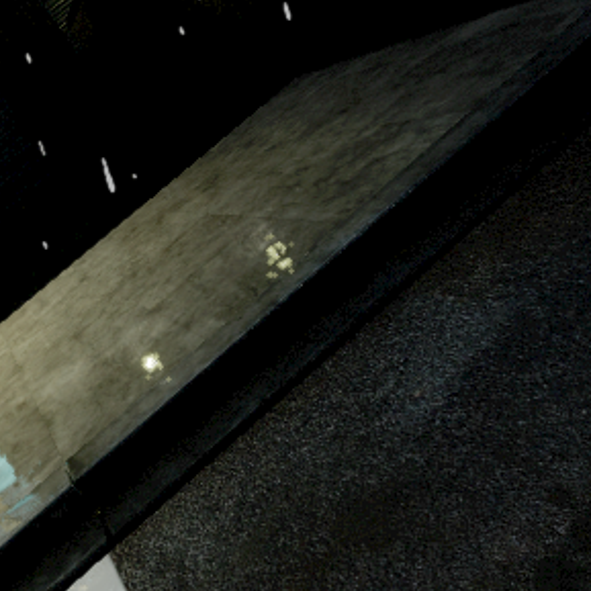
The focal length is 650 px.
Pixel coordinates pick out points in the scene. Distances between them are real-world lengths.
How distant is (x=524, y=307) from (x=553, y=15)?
335cm

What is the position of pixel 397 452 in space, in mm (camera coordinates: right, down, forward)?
(439, 719, 3010)

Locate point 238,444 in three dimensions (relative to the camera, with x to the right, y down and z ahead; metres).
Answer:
(-0.33, 0.86, 3.67)

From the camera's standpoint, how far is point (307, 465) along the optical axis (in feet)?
10.6

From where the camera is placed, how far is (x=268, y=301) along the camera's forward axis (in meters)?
4.29

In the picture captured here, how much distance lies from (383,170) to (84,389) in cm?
275

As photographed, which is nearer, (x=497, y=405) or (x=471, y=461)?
(x=471, y=461)

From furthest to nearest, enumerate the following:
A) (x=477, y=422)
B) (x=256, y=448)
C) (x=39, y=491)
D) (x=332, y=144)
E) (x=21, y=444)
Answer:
1. (x=332, y=144)
2. (x=21, y=444)
3. (x=39, y=491)
4. (x=256, y=448)
5. (x=477, y=422)

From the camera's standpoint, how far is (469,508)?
258 centimetres

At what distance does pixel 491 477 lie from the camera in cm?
266

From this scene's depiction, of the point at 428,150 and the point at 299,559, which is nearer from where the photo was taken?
the point at 299,559

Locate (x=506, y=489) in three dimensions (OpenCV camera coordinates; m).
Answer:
(0.76, 0.74, 2.58)

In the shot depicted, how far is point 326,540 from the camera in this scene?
9.07ft

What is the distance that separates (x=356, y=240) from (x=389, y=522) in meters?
2.12

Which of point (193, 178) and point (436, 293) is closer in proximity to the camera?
point (436, 293)

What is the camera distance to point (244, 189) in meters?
6.82

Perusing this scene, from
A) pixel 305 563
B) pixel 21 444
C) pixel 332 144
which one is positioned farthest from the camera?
pixel 332 144

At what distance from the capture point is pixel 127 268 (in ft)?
22.6

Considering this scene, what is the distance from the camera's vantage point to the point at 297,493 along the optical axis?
309 centimetres

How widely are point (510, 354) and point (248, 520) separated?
1.42 m

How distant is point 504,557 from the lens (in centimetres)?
234

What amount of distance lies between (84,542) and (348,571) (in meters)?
1.70

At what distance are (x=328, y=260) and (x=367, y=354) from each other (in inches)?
31.7
